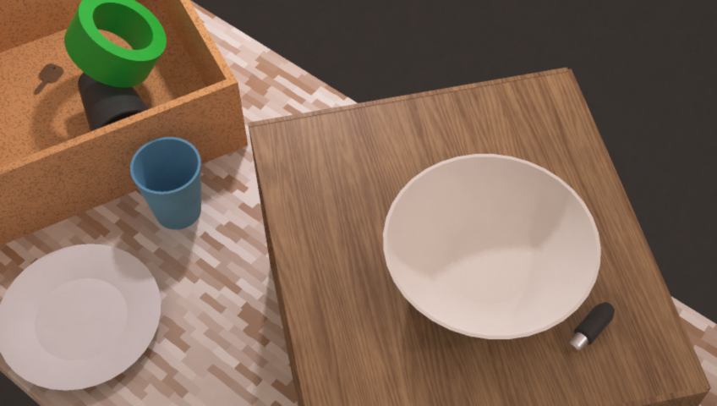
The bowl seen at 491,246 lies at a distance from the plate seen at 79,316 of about 50.5 centimetres.
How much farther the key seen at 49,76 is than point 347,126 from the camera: 37.3 centimetres.
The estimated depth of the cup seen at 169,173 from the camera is 119.9 centimetres.
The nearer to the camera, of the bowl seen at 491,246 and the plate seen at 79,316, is the bowl.
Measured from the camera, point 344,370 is 81.3 centimetres away.
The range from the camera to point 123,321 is 112.8 centimetres.
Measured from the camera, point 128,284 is 114.8 centimetres away.
